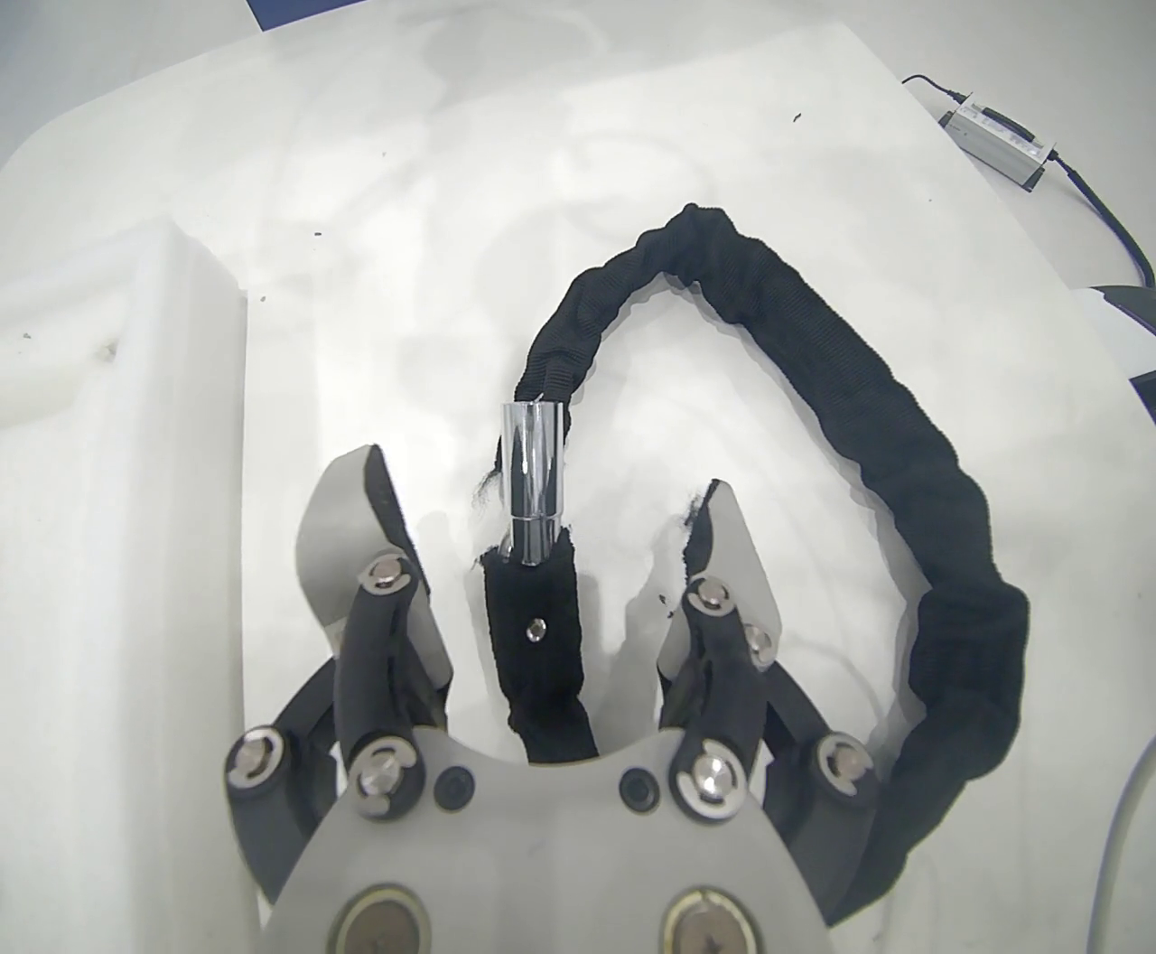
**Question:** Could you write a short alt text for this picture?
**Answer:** An open robot gripper hovers over a looped black fabric-covered object with a shiny cylinder on a white surface.

**Question:** Need the chrome cylinder @ (536, 484)'s length. Roughly is fine.
**Answer:** 5 centimetres

**Question:** How long would a straight line from the chrome cylinder @ (536, 484) to the small power adapter @ (992, 136) be? Roughly is fine.
**Answer:** 160 centimetres

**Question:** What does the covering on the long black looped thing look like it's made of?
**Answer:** Black woven fabric

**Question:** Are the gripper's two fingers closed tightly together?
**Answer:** No, the two fingers are spread apart.

**Question:** Judging by the image, how wide do you think the chrome cylinder @ (536, 484) is? Roughly is fine.
**Answer:** 2 centimetres

